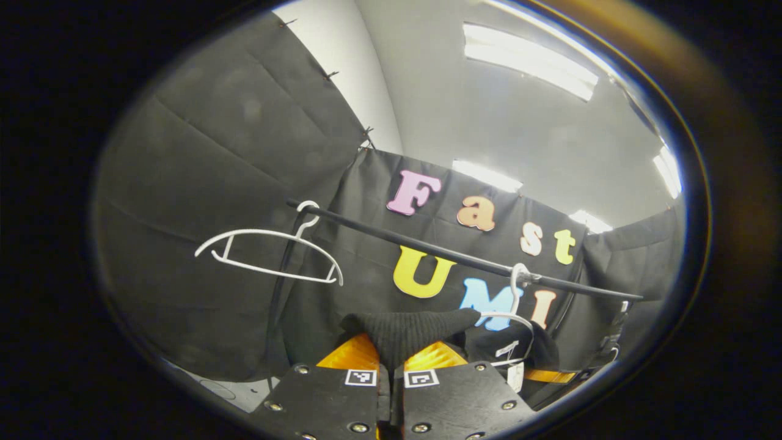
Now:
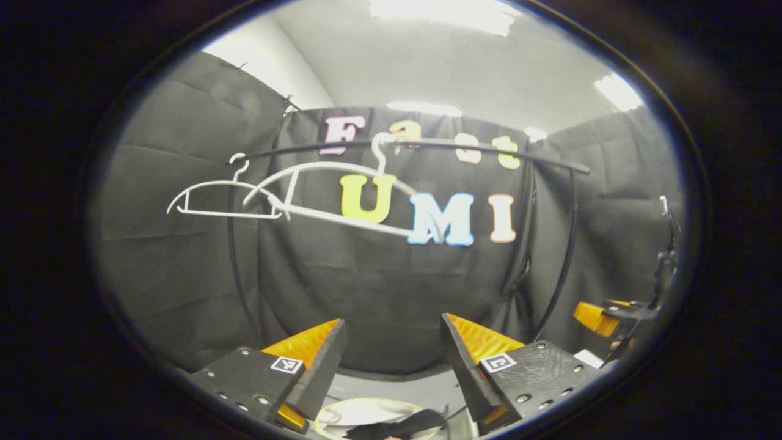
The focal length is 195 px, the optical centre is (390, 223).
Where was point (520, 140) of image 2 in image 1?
[579, 234]
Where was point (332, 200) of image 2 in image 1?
[386, 261]
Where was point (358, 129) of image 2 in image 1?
[432, 193]
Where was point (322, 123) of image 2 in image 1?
[397, 173]
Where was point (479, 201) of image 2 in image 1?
[527, 294]
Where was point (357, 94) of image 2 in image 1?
[424, 143]
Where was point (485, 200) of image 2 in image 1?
[532, 294]
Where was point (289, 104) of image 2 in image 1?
[367, 138]
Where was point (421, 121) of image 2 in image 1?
[496, 200]
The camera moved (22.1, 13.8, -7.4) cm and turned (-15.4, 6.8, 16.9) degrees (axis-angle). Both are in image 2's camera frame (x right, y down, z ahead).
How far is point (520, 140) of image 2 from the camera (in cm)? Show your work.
In image 1: (579, 234)
Lens distortion: too large to triangulate
Depth: about 92.1 cm
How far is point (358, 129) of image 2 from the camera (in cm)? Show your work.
In image 1: (432, 193)
Lens distortion: too large to triangulate
Depth: about 119.9 cm
